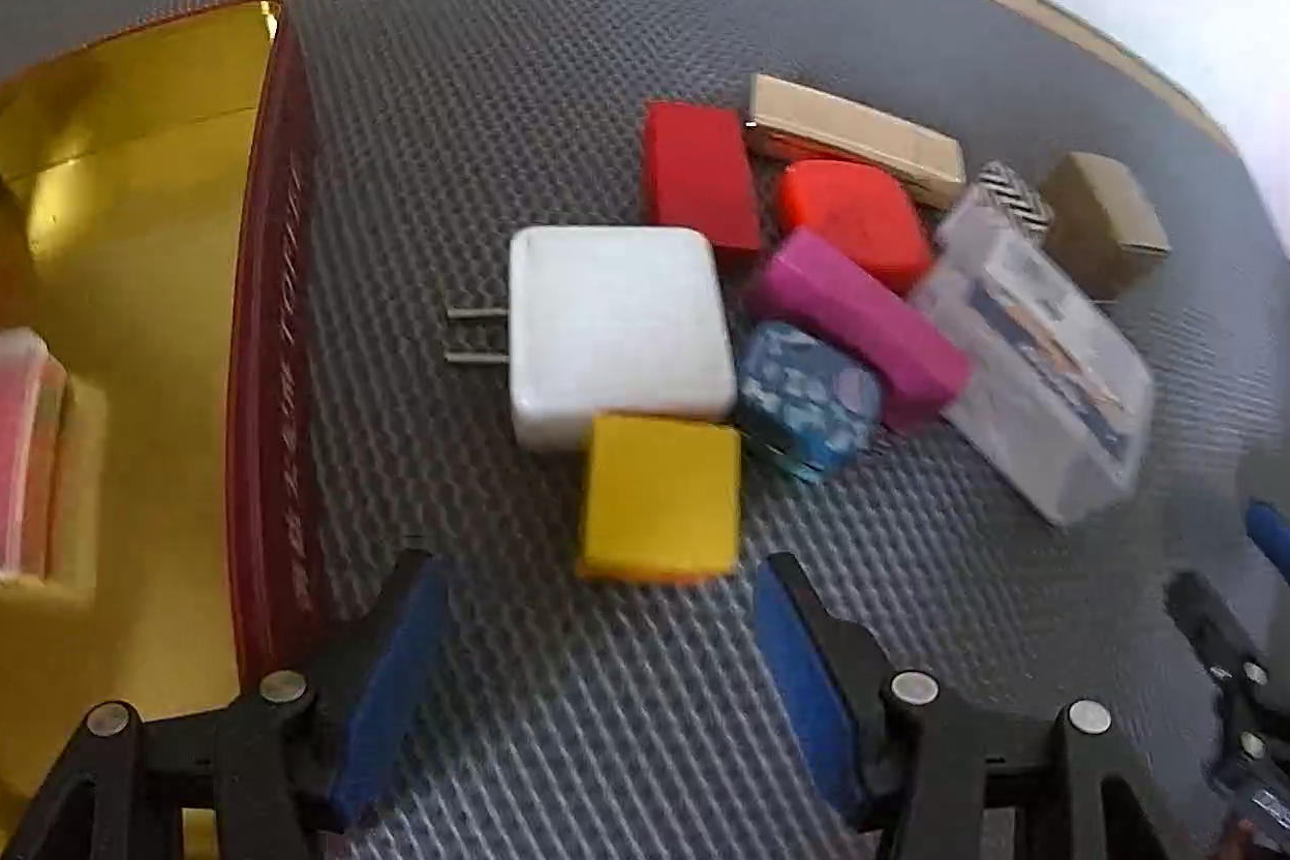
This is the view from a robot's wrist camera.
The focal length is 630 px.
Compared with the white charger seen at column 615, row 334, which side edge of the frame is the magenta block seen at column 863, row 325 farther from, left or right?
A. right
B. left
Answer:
B.
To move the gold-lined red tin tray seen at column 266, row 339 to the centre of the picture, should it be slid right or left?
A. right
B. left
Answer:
A.
